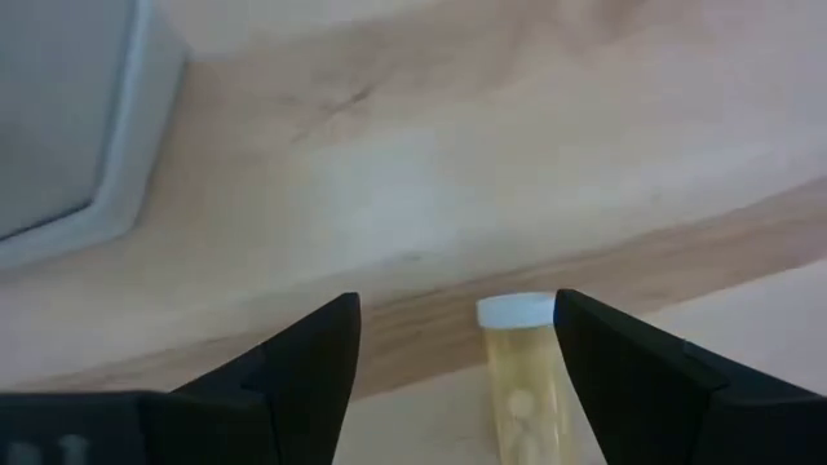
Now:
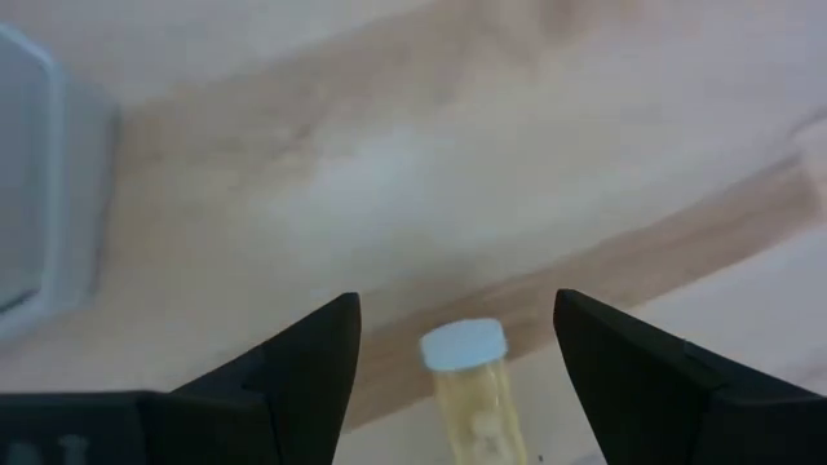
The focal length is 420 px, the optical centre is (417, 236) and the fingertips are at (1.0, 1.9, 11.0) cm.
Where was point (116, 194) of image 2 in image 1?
[174, 134]
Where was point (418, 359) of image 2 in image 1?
[472, 324]
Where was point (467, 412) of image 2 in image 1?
[509, 387]
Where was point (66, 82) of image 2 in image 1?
[151, 19]
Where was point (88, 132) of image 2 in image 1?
[160, 70]
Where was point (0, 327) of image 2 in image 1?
[43, 240]
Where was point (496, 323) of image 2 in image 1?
[548, 296]
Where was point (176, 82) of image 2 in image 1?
[248, 36]
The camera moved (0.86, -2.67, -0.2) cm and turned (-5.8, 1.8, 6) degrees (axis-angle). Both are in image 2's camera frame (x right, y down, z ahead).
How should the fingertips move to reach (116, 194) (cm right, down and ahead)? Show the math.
Match in image 1: (174, 134)
Lens distortion: small
Without the rotation = (174, 134) rotated by (5.8, -1.8, -6) degrees = (137, 114)
Disparity in y = 114 - 194 = -80 px
Pixels from centre = 114 - 236 = -122 px
Depth = (focal length · move down - pixels from centre · move ahead) / disparity = (420 · (-2.67) - (-122) · (-0.2)) / (-80) = (-1121.4 - 24.4) / (-80) = -1145.8 / (-80) = 14.3 cm
Right of the camera = (x - centre x) · depth / focal length = (116 - 417) · 14.3 / 420 = -10.2 cm
Down from the camera = (y - centre y) · depth / focal length = (194 - 236) · 14.3 / 420 = -1.4 cm
Offset = (right, down, depth) - fingertips = (-10.2, -1.4, 14.3) - (1.0, 1.9, 11.0) = (-11.2, -3.3, 3.3) cm
Between the fingers? no
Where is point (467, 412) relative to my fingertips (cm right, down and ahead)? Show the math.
Match in image 1: (509, 387)
Lens distortion: small
Without the rotation = (509, 387) rotated by (5.8, -1.8, -6) degrees = (505, 330)
Disparity in y = 330 - 412 = -82 px
Pixels from centre = 330 - 236 = 94 px
Depth = (focal length · move down - pixels from centre · move ahead) / disparity = (420 · (-2.67) - 94 · (-0.2)) / (-82) = (-1121.4 - (-18.8)) / (-82) = -1102.6 / (-82) = 13.4 cm
Right of the camera = (x - centre x) · depth / focal length = (467 - 417) · 13.4 / 420 = 1.6 cm
Down from the camera = (y - centre y) · depth / focal length = (412 - 236) · 13.4 / 420 = 5.6 cm
Offset = (right, down, depth) - fingertips = (1.6, 5.6, 13.4) - (1.0, 1.9, 11.0) = (0.6, 3.7, 2.4) cm
Between the fingers? no
